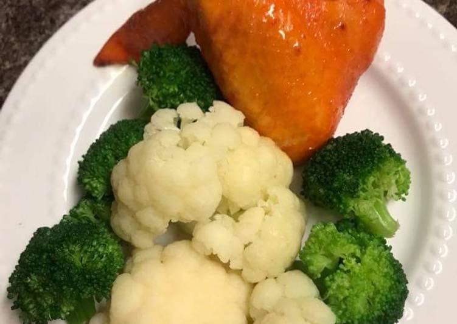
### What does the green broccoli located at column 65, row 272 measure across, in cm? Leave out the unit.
5.8

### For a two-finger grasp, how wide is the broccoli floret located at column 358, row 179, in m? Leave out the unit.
0.050

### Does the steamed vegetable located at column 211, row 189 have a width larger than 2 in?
yes

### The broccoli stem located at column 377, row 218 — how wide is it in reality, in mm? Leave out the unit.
14

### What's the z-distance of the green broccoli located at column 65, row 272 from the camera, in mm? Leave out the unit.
404

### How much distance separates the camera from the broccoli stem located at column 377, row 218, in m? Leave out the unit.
0.432

